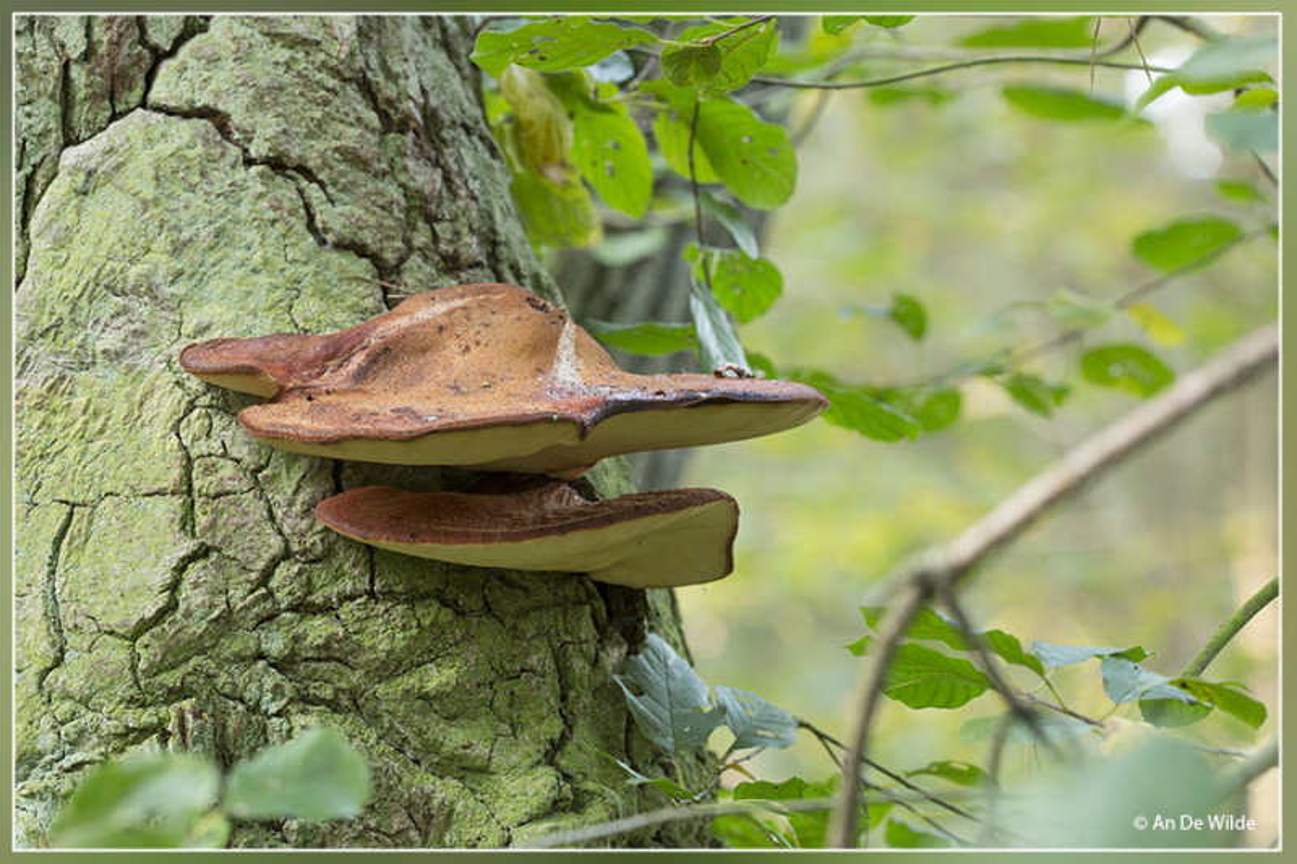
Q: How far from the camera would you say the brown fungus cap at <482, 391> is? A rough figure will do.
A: Around 17 inches
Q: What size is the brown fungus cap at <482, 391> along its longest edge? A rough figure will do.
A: Around 9 inches
